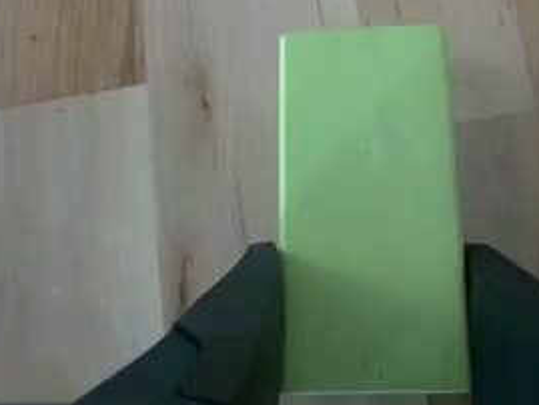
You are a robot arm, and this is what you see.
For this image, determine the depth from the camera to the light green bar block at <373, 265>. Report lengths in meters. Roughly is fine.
0.10 m.
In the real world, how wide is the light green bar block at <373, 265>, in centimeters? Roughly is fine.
3 cm.
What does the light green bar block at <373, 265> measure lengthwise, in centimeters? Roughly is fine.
6 cm.
